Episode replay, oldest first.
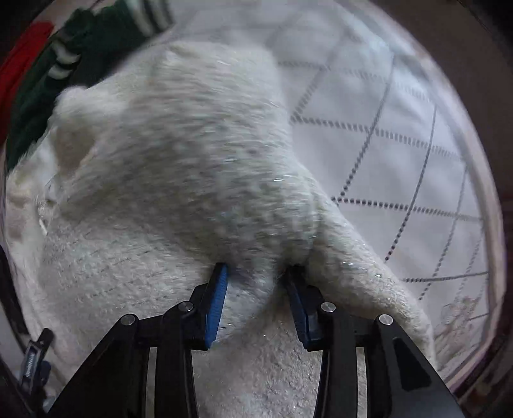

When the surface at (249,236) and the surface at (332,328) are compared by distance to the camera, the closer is the surface at (332,328).
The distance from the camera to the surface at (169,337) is 5.2 cm.
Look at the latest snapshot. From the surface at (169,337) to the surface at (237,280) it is 4.5 cm.
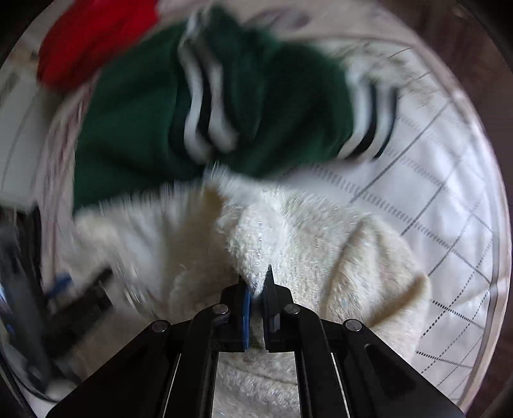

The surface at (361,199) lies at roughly 12.3 cm from the camera.
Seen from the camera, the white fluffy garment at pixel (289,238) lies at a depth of 11.6 cm.
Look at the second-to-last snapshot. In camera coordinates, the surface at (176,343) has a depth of 5.1 cm.
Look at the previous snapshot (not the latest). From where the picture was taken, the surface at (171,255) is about 9.1 cm away.
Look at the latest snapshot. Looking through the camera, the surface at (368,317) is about 10.2 cm away.
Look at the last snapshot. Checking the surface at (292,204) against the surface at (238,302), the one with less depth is the surface at (238,302).
